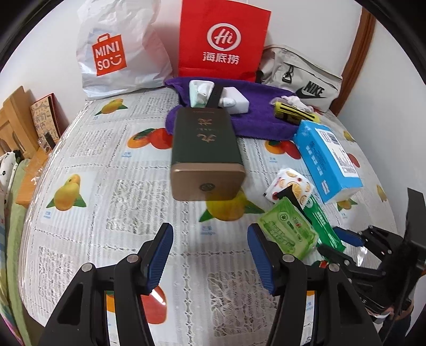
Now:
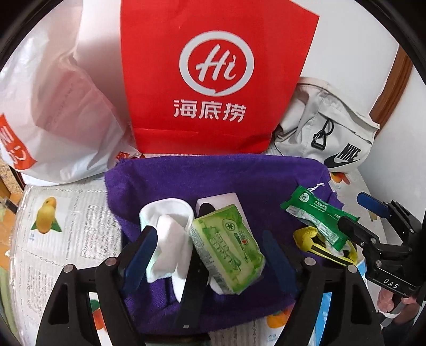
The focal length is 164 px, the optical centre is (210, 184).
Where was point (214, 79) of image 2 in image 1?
[223, 43]
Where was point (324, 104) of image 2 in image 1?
[286, 57]
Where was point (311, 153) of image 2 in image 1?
[283, 86]
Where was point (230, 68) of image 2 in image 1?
[229, 38]
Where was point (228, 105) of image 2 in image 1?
[230, 55]
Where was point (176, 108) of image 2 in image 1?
[204, 56]
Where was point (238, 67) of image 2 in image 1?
[233, 38]
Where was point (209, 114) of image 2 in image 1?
[221, 59]
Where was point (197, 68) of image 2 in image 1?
[215, 38]
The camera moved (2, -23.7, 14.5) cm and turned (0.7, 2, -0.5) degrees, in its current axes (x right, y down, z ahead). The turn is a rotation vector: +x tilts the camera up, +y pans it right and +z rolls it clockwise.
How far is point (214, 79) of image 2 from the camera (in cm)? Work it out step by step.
In image 1: (223, 43)
Lens distortion: too large to triangulate
Depth by eye ≈ 16.4 cm
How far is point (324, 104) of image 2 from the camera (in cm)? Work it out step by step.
In image 1: (286, 57)
Lens distortion: too large to triangulate
Depth by eye ≈ 20.9 cm
